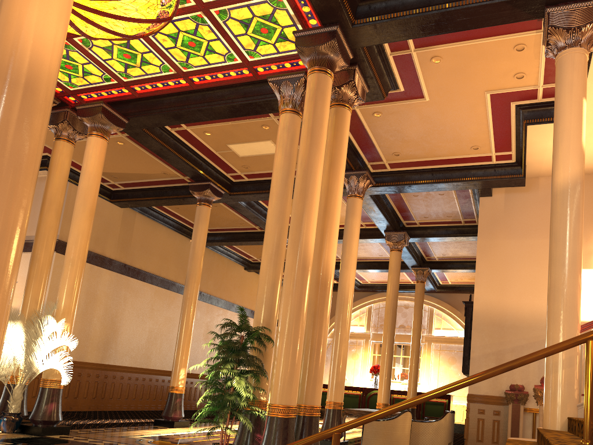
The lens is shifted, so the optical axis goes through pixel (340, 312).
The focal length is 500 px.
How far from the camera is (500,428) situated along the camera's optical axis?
10736mm

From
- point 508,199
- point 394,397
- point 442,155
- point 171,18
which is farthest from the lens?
point 394,397

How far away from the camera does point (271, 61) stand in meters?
7.91

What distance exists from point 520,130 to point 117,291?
11613 mm

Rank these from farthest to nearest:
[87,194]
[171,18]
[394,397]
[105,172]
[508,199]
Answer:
[394,397] → [105,172] → [508,199] → [87,194] → [171,18]

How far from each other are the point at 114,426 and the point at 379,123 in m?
8.21

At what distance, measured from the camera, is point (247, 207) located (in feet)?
45.7

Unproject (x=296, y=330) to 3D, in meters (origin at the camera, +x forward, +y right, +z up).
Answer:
(6.25, -0.49, -0.23)

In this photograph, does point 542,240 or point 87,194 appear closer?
point 87,194

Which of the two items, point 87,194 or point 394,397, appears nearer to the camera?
point 87,194

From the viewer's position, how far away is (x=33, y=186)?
2819 mm

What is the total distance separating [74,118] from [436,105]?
672cm

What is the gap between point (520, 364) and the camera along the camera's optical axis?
3.56 m

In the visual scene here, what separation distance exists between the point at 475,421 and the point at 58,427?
8102 mm

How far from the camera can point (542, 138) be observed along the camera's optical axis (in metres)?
9.78

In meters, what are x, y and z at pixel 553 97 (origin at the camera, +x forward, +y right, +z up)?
(8.27, 3.53, 3.53)

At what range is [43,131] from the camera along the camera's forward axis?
9.37 ft

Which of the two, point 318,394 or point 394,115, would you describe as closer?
point 318,394

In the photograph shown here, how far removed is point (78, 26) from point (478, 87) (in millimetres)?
5987

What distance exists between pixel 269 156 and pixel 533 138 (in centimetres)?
555

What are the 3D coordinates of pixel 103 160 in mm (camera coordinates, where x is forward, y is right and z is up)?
(9297, -4338, 2795)

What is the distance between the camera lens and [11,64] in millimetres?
2710

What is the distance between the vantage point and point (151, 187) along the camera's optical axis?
45.1ft
